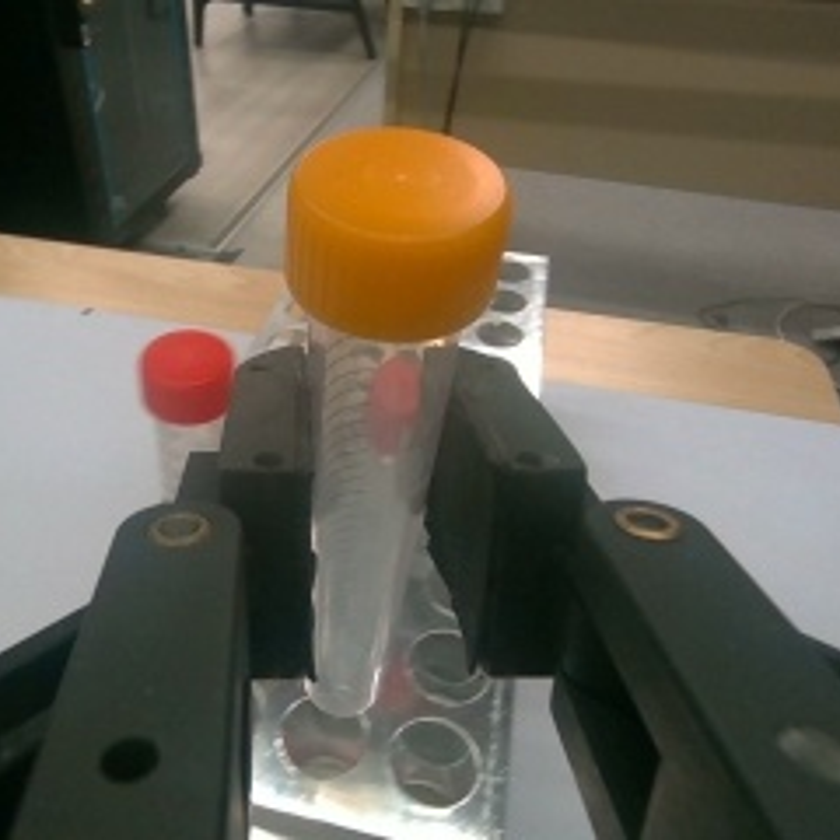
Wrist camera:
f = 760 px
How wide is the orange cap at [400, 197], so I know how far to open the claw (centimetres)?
approx. 2 centimeters

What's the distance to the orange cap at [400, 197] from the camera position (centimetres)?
approx. 6 centimeters

